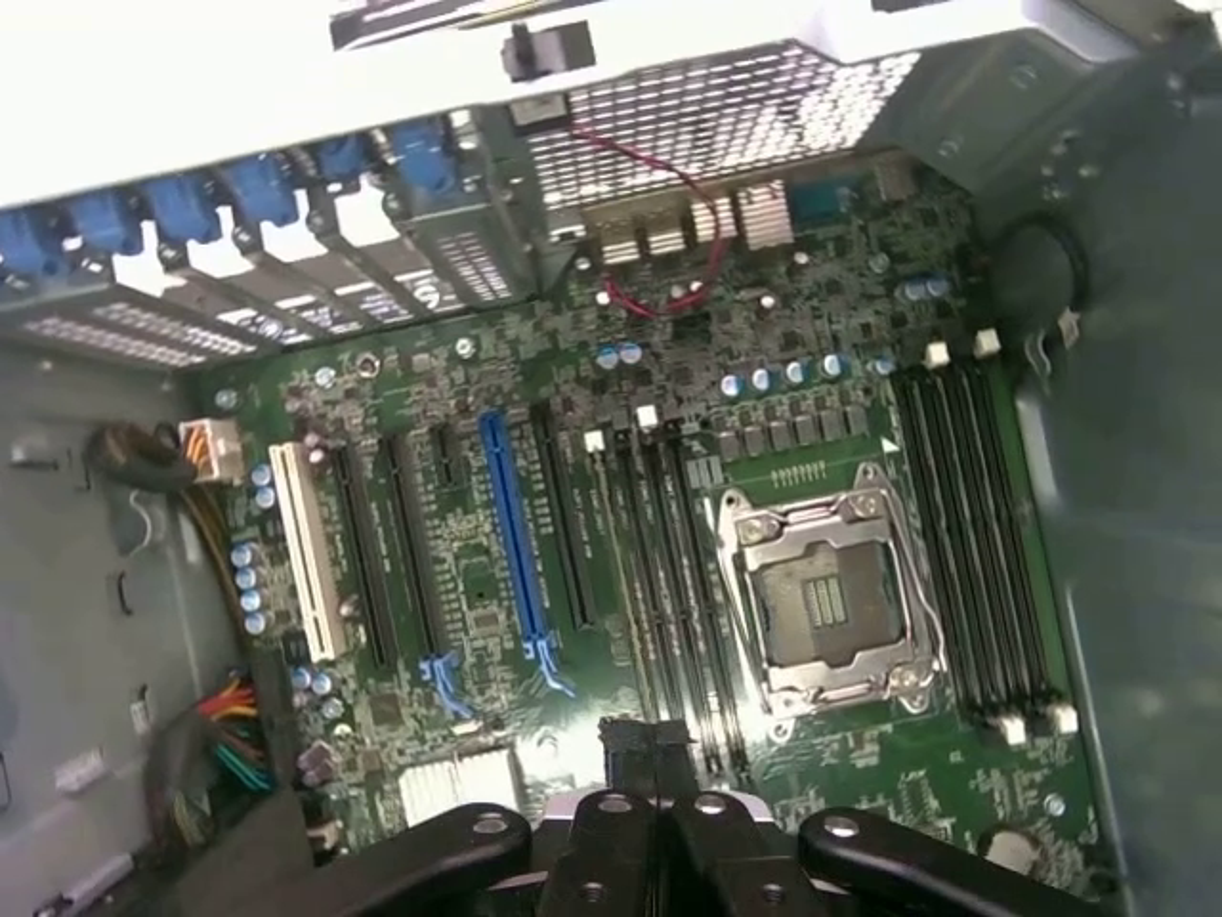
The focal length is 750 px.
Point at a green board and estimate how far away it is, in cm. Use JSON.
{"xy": [795, 304], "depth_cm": 30.4}
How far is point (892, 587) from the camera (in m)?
0.300
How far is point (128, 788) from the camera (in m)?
0.232
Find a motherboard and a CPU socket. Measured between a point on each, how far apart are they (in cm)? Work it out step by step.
Motherboard: at (537, 524), depth ≈ 30.4 cm
CPU socket: at (837, 629), depth ≈ 29.9 cm
Gap across the image ≈ 12.7 cm
Depth gap = 30.4 − 29.9 = 0.5 cm
Distance = √(gap across the image² + depth gap²) = √(12.7² + 0.5²) = 12.7 cm
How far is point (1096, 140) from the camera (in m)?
0.215
